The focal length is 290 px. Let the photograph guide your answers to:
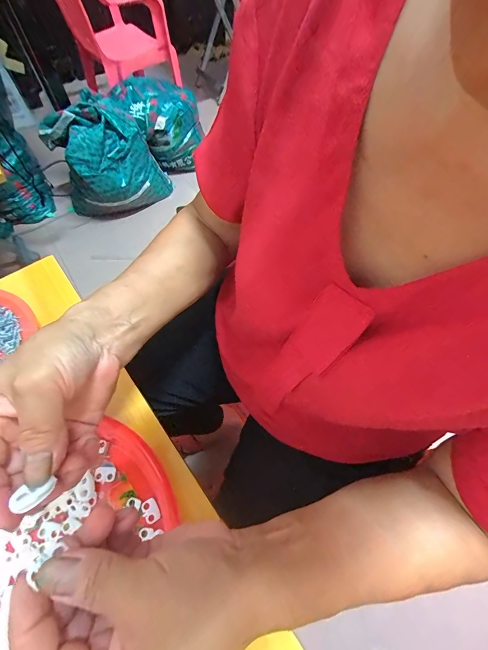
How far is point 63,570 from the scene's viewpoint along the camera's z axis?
139 mm

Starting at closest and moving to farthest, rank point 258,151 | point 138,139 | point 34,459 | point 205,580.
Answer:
1. point 205,580
2. point 34,459
3. point 258,151
4. point 138,139

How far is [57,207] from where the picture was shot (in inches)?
42.96

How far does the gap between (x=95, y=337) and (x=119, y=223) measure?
1.026 meters

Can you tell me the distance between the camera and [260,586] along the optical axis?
5.82 inches

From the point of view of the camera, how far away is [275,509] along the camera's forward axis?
321 millimetres

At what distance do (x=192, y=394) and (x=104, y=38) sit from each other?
59.70 inches

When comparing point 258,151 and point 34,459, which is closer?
point 34,459

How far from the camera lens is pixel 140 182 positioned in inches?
41.07

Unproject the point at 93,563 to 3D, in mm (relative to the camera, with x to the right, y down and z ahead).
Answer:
(-73, 116, 142)

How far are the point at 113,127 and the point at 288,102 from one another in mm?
1008

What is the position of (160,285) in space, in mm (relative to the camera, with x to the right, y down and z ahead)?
(-77, -36, 269)

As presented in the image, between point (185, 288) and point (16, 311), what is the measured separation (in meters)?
0.208

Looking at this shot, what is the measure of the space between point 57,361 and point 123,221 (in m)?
1.059

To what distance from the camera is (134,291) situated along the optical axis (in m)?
0.248

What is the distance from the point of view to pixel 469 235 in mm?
136

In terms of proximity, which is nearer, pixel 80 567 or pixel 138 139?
pixel 80 567

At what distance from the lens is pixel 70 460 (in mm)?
181

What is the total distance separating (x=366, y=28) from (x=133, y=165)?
40.38 inches

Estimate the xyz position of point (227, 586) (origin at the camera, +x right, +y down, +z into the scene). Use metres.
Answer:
(-0.008, 0.125, 0.140)

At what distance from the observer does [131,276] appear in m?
0.255

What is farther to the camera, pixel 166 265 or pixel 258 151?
pixel 166 265

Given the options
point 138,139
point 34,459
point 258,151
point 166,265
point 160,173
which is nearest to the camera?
point 34,459
